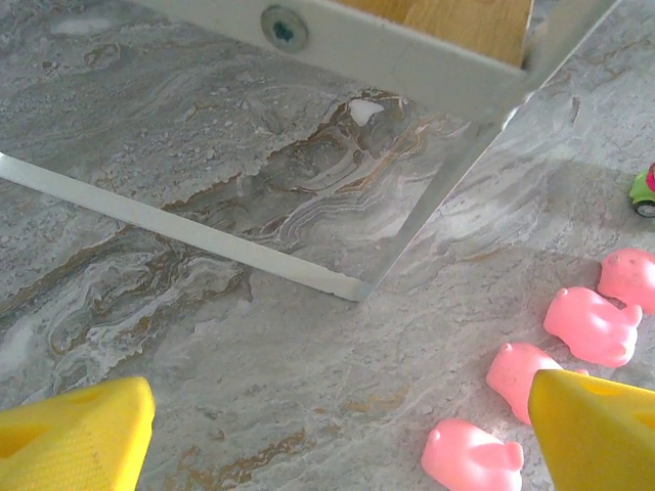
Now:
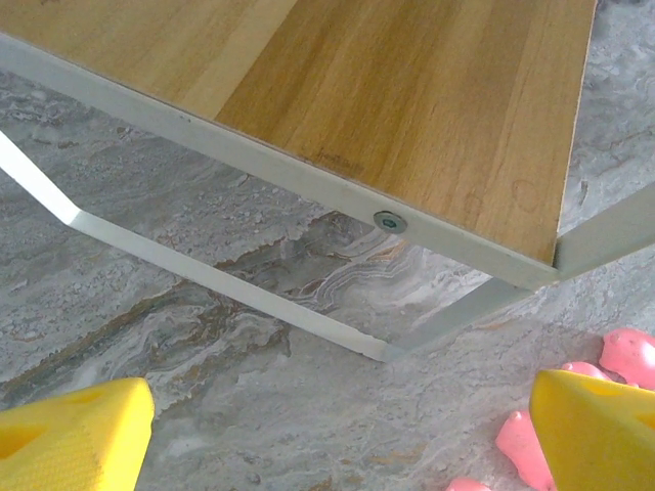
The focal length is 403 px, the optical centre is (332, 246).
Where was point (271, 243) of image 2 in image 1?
[226, 180]
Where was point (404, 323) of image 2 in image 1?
[380, 259]
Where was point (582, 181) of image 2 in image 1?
[574, 97]
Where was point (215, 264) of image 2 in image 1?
[163, 206]
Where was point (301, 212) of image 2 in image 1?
[258, 145]
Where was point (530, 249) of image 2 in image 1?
[488, 46]
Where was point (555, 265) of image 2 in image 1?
[524, 66]
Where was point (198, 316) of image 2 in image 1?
[145, 264]
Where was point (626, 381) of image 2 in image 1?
[627, 305]
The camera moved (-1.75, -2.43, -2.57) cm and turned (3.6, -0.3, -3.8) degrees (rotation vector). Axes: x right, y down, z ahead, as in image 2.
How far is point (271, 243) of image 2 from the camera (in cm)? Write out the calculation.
Match in image 1: (226, 180)
Lens distortion: small
Corrected for the turn = (226, 180) rotated by (-3.6, 0.3, 3.8) degrees = (233, 199)
Shift in y = 199 − 243 = -44 px
Pixels from centre = 199 − 246 = -47 px
Depth = (focal length × move down − pixels from centre × move ahead) ÷ shift = (403 × (-2.43) − (-47) × (-2.57)) ÷ (-44) = (-979.29 − 120.79) ÷ (-44) = -1100.08 ÷ (-44) = 25.0 cm
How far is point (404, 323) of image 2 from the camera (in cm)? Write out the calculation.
Match in image 1: (380, 259)
Lens distortion: small
Corrected for the turn = (380, 259) rotated by (-3.6, 0.3, 3.8) degrees = (381, 288)
Shift in y = 288 − 323 = -35 px
Pixels from centre = 288 − 246 = 42 px
Depth = (focal length × move down − pixels from centre × move ahead) ÷ shift = (403 × (-2.43) − 42 × (-2.57)) ÷ (-35) = (-979.29 − (-107.94)) ÷ (-35) = -871.35 ÷ (-35) = 24.9 cm
